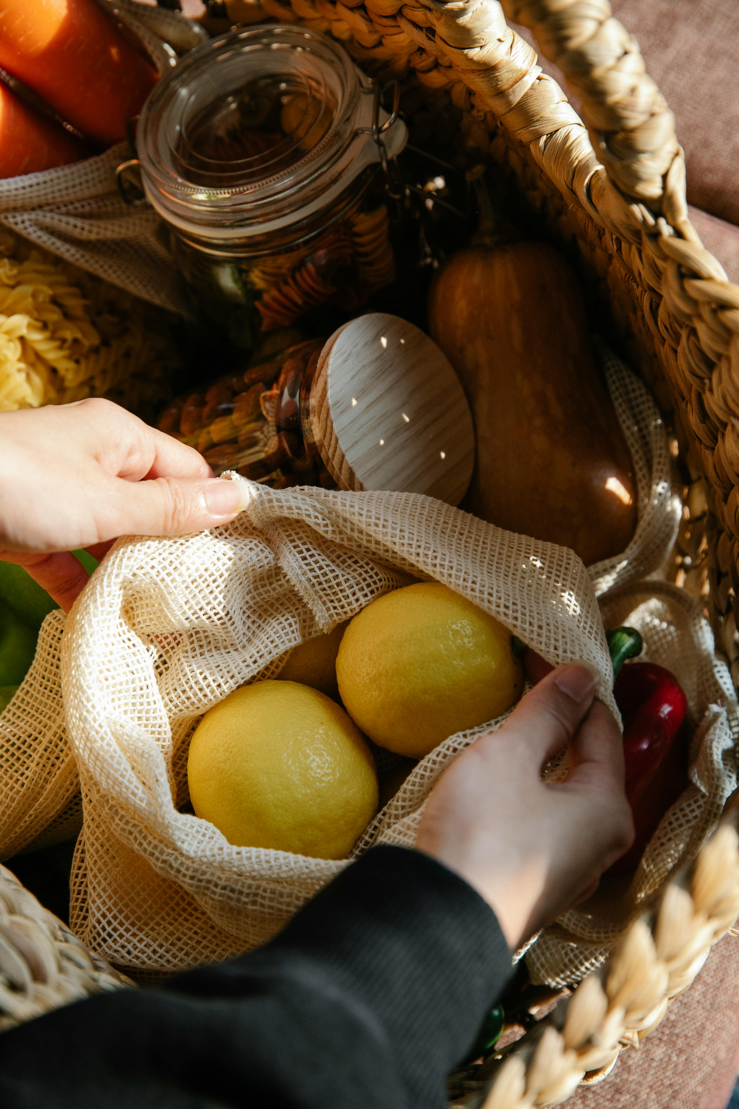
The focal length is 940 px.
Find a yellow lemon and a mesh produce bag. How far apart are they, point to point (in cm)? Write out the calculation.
Yellow lemon: at (283, 772), depth ~ 31.7 cm
Mesh produce bag: at (239, 639), depth ~ 35.8 cm
Gap in the image plane ~ 4.6 cm
Depth gap = 35.8 - 31.7 = 4.1 cm
Total distance = sqrt(gap in the image plane**2 + depth gap**2) = sqrt(4.6**2 + 4.1**2) = 6.2 cm
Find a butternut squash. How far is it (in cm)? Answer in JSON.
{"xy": [535, 395], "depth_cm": 41.9}
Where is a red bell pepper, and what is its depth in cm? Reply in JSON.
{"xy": [642, 734], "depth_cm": 36.2}
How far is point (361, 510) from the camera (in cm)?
35.5
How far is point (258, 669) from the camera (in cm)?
35.0
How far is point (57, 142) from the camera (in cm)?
43.6
